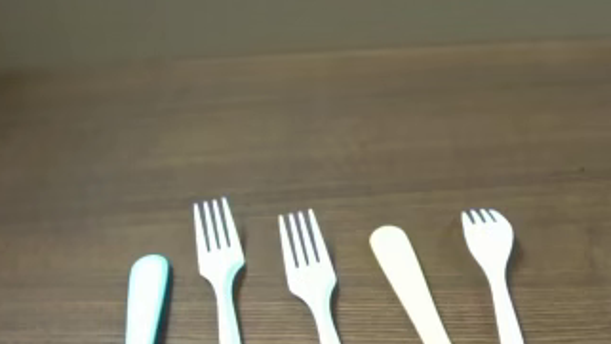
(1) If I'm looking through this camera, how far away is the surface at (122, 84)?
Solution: 0.620 meters
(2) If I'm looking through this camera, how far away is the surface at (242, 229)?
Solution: 0.402 meters
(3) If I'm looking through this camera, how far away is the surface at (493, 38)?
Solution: 0.590 meters
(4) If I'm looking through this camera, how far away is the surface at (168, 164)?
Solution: 0.482 meters
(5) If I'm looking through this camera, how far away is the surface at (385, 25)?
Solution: 0.601 meters
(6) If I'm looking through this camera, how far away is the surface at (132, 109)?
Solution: 0.569 meters
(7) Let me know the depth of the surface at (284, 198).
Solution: 0.424 meters
